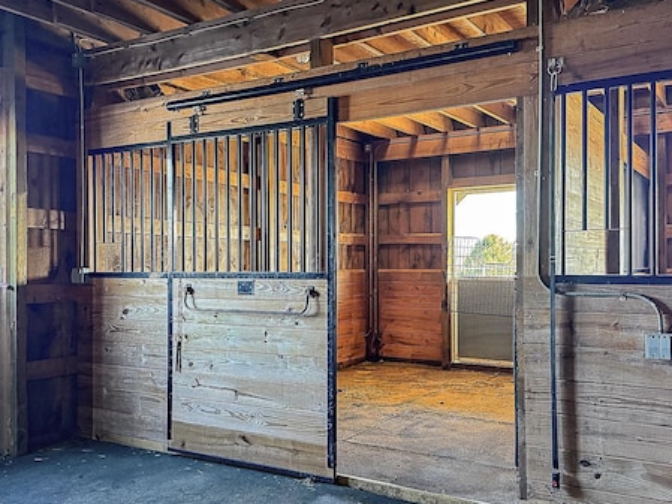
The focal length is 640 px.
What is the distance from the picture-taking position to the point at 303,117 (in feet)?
11.5

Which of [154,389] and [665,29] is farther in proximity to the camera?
[154,389]

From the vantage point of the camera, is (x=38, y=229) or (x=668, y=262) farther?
(x=668, y=262)

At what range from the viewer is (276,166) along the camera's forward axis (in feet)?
12.7

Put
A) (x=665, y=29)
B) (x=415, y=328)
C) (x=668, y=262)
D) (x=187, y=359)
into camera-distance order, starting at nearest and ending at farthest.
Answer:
(x=665, y=29) → (x=187, y=359) → (x=668, y=262) → (x=415, y=328)

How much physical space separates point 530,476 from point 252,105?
7.98ft

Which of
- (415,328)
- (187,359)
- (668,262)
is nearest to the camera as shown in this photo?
(187,359)

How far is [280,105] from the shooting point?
142 inches

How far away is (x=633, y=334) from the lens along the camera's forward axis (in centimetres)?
260

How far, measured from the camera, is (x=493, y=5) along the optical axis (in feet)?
10.5

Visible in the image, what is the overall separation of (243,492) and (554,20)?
2.69m

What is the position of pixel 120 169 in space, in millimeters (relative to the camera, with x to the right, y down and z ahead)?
(-1410, -538, 4250)

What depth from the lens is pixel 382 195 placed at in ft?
24.2

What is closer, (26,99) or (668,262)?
(26,99)

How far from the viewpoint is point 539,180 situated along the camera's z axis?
9.24 ft

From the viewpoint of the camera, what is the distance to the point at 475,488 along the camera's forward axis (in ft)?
10.5

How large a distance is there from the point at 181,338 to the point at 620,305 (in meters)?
2.49

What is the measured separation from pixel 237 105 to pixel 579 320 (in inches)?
87.5

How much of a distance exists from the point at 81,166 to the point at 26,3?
41.3 inches

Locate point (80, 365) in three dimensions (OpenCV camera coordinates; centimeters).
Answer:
(-171, 76, 432)

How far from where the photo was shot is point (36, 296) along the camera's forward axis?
160 inches

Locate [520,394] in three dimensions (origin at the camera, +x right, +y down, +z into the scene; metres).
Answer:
(0.82, 0.64, 2.85)

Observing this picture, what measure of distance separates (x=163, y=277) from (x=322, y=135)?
266 centimetres
